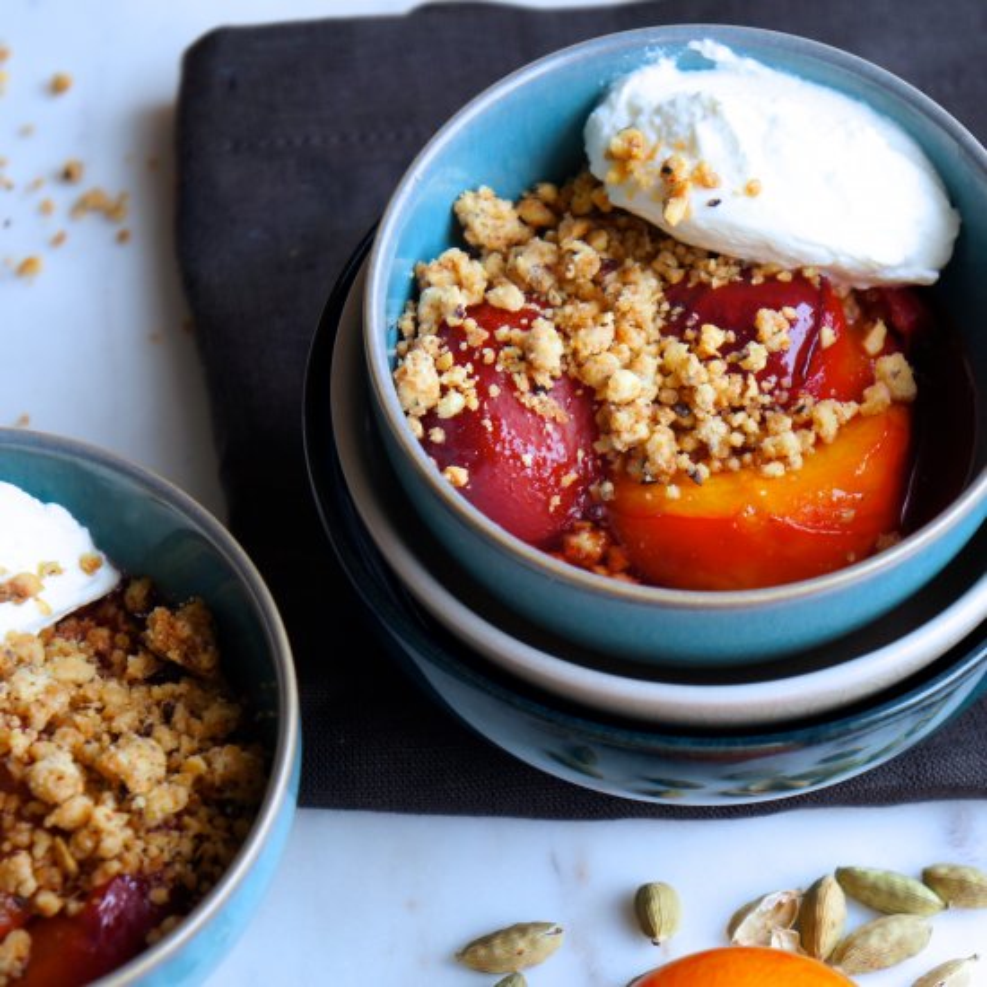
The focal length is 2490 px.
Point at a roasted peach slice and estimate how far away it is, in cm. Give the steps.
Location: (770, 514)
Endpoints: (630, 553), (907, 474)
Span in pixels = √((907 − 630)² + (553 − 474)²) = 288 px
True span ≈ 4.6 cm
Distance from the camera = focal length × true span / span in pixels = 2490 × 4.6 / 288 = 39.8 cm
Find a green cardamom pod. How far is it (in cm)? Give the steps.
Location: (889, 890)
Endpoints: (837, 876), (944, 907)
Span in pixels = √((944 − 837)² + (907 − 876)²) = 111 px
True span ≈ 2.0 cm
Distance from the camera = focal length × true span / span in pixels = 2490 × 2.0 / 111 = 44.9 cm
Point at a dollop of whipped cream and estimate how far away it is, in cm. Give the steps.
Location: (772, 169)
Endpoints: (593, 112), (955, 234)
Span in pixels = √((955 − 593)² + (234 − 112)²) = 382 px
True span ≈ 6.2 cm
Distance from the camera = focal length × true span / span in pixels = 2490 × 6.2 / 382 = 40.4 cm
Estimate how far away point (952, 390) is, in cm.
41.5
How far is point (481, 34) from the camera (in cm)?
52.7
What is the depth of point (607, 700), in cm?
39.4
